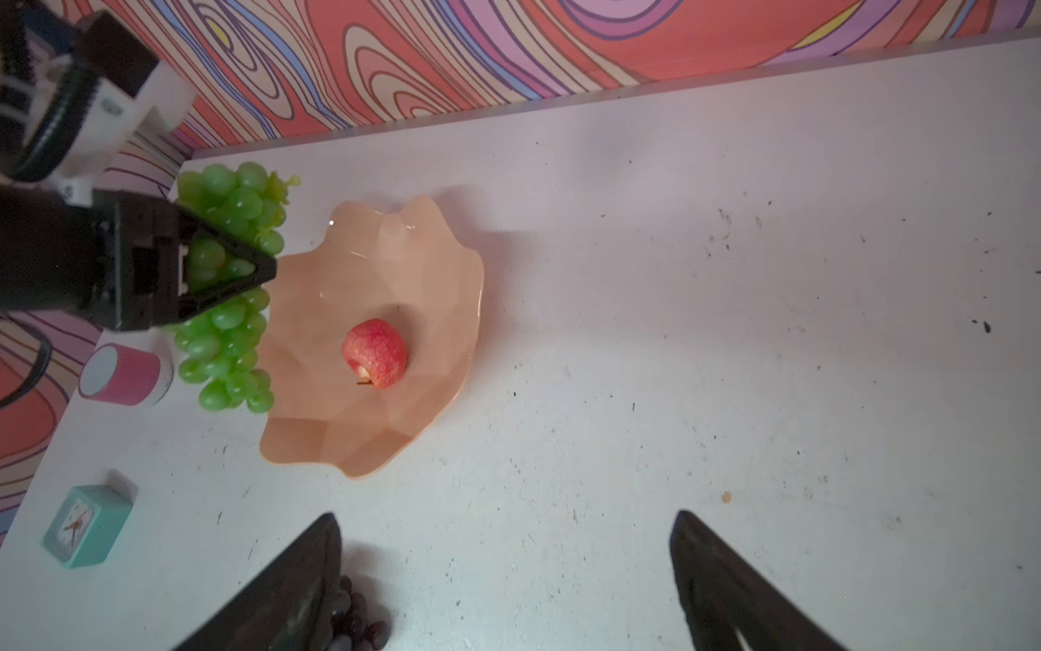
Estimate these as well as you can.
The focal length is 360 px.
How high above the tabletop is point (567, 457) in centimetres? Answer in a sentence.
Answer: Measured up from the tabletop, point (567, 457) is at 0.0 centimeters.
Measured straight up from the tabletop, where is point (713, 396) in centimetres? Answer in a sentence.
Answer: Measured up from the tabletop, point (713, 396) is at 0.0 centimeters.
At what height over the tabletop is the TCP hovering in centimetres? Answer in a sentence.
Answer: The tool tip's height over the tabletop is 22.0 centimeters.
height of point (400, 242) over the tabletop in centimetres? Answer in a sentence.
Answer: Point (400, 242) is 3.7 centimeters above the tabletop.
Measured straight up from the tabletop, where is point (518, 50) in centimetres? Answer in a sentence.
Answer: Relative to the tabletop, the height of point (518, 50) is 4.0 centimeters.
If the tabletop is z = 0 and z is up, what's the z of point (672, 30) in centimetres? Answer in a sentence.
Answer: Measured up from the tabletop, point (672, 30) is at 3.2 centimeters.
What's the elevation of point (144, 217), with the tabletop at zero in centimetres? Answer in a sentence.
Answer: Measured up from the tabletop, point (144, 217) is at 22.3 centimeters.
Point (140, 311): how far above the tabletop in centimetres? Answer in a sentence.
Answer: Measured up from the tabletop, point (140, 311) is at 20.6 centimeters.
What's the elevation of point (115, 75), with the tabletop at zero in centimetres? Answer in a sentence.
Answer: Point (115, 75) is 25.0 centimeters above the tabletop.
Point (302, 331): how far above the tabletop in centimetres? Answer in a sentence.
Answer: Relative to the tabletop, the height of point (302, 331) is 3.0 centimeters.
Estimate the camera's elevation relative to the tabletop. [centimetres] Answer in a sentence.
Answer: The camera is 32.2 centimeters above the tabletop.
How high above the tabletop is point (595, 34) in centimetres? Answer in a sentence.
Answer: Point (595, 34) is 4.2 centimeters above the tabletop.
